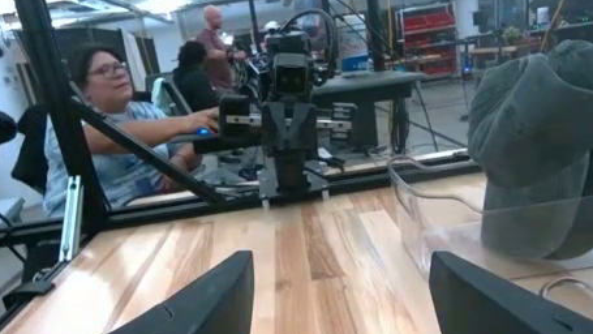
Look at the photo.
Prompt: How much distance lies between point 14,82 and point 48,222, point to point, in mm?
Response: 3579 mm

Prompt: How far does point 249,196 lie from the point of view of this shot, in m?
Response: 0.768 m

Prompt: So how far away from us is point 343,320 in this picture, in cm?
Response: 40.4 cm

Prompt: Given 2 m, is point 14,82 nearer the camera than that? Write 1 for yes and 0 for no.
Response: 0

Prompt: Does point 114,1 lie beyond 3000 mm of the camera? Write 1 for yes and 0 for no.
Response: 1

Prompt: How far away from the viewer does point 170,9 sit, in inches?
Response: 170.1 in

